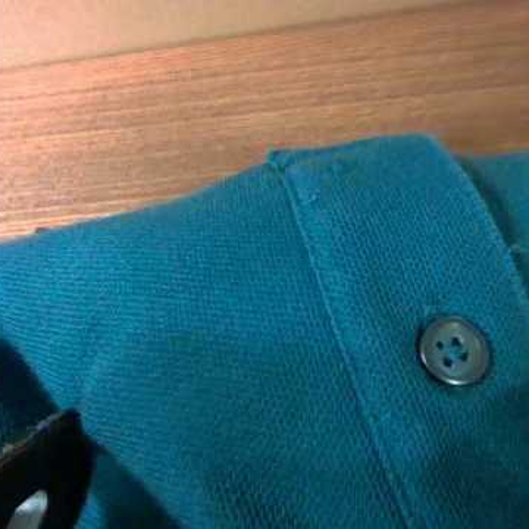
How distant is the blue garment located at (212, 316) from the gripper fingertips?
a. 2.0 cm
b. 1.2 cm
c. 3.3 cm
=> c. 3.3 cm
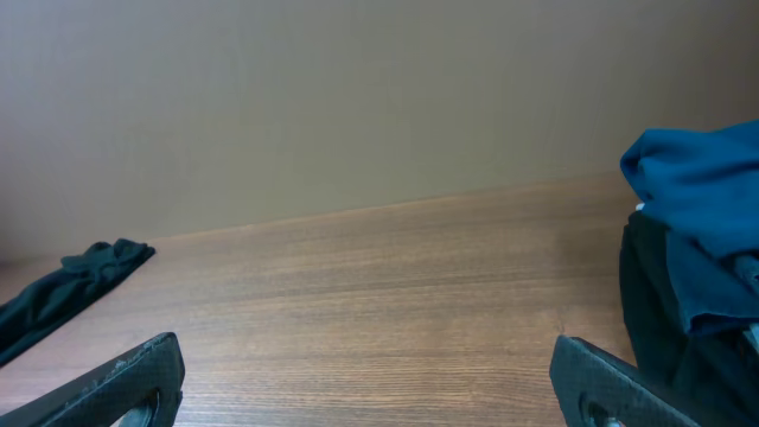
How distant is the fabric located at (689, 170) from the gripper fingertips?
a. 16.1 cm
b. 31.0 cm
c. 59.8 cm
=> b. 31.0 cm
